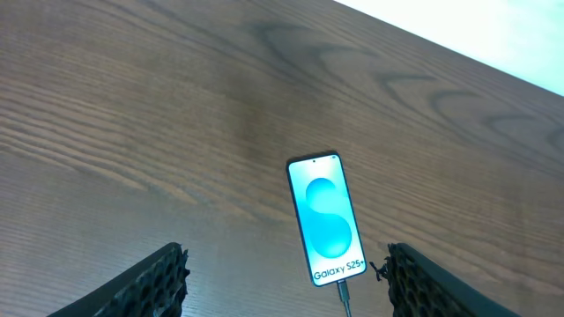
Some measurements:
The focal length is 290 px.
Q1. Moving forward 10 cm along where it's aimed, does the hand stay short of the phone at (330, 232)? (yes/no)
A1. Yes.

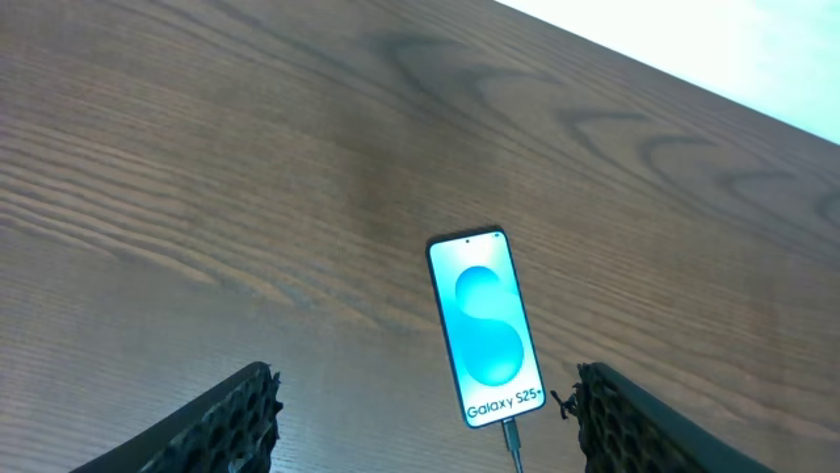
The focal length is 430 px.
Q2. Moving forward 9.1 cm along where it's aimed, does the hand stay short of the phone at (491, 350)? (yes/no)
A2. Yes.

